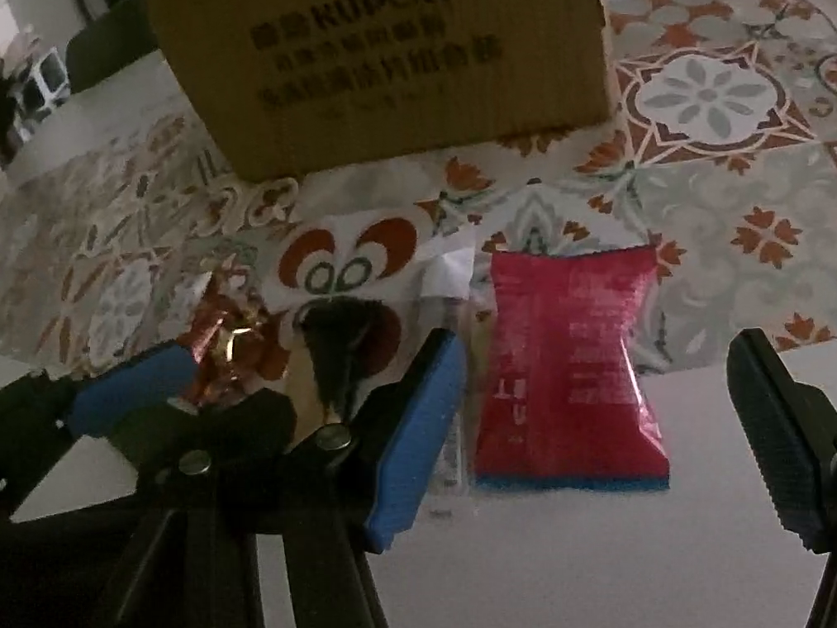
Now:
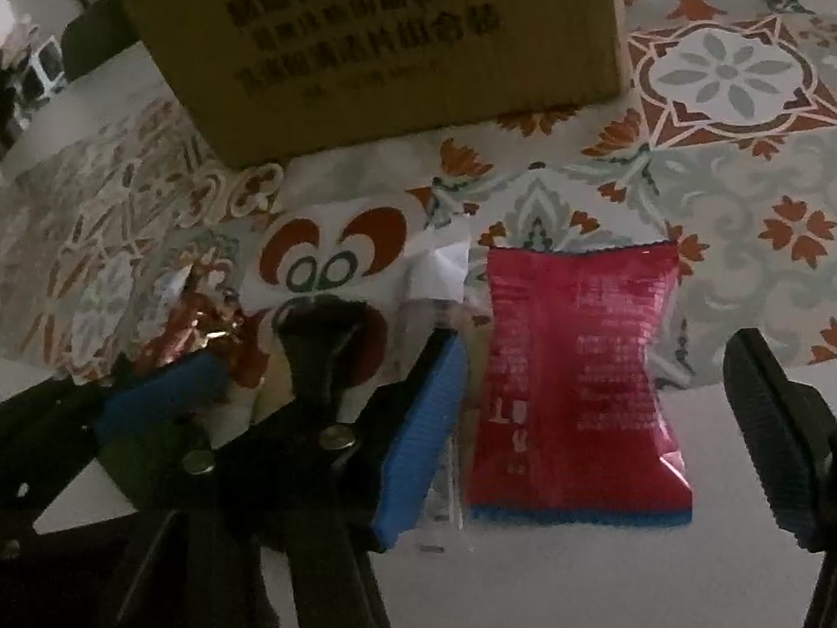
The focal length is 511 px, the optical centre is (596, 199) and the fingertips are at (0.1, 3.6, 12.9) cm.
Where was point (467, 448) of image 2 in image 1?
[472, 425]
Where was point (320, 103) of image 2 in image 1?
[334, 123]
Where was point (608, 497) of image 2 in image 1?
[595, 463]
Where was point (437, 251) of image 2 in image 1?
[446, 255]
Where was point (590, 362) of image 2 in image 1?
[579, 345]
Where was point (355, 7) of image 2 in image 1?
[370, 37]
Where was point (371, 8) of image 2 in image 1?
[385, 38]
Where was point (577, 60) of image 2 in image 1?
[569, 87]
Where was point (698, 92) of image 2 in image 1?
[680, 114]
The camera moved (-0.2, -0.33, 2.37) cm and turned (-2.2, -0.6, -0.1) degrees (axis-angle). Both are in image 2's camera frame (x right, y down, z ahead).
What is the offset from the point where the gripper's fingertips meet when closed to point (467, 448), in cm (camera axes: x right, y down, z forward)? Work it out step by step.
Same point in image 1: (472, 425)
Lens distortion: too large to triangulate
Depth by eye ≈ 12.1 cm
Right of the camera ≈ -3.4 cm
Down from the camera ≈ 6.6 cm
From the fingertips = (right, down, depth) − fingertips = (-3.4, 6.6, 12.1) − (0.1, 3.6, 12.9) = (-3.5, 3.0, -0.8) cm
Between the fingers? no
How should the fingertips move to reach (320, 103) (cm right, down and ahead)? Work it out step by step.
Same point in image 1: (334, 123)
Lens distortion: too large to triangulate
Depth by eye ≈ 21.1 cm
Right of the camera ≈ -12.9 cm
Down from the camera ≈ -4.5 cm
From the fingertips = (right, down, depth) − fingertips = (-12.9, -4.5, 21.1) − (0.1, 3.6, 12.9) = (-13.0, -8.1, 8.2) cm
Between the fingers? no
